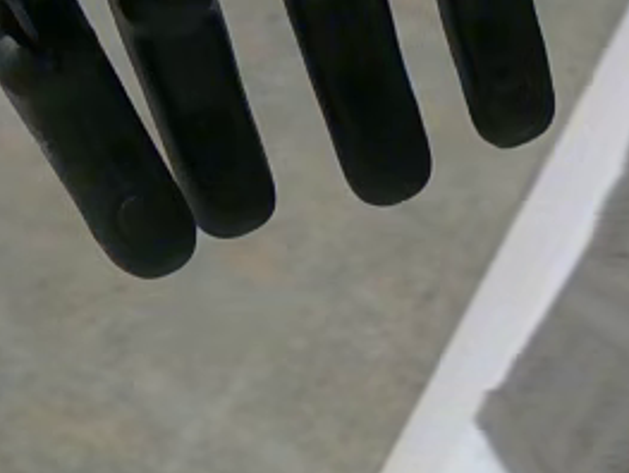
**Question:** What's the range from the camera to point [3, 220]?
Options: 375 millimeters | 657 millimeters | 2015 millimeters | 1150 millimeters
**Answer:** 657 millimeters

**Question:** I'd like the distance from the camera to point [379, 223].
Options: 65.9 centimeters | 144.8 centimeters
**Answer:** 65.9 centimeters

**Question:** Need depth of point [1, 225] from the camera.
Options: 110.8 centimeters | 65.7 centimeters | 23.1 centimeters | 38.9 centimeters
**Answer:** 65.7 centimeters

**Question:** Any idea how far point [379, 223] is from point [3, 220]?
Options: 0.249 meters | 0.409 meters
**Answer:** 0.249 meters

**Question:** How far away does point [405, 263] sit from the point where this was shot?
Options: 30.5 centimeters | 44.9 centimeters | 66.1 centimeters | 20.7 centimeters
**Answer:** 66.1 centimeters

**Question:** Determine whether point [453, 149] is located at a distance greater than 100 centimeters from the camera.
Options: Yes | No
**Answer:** No

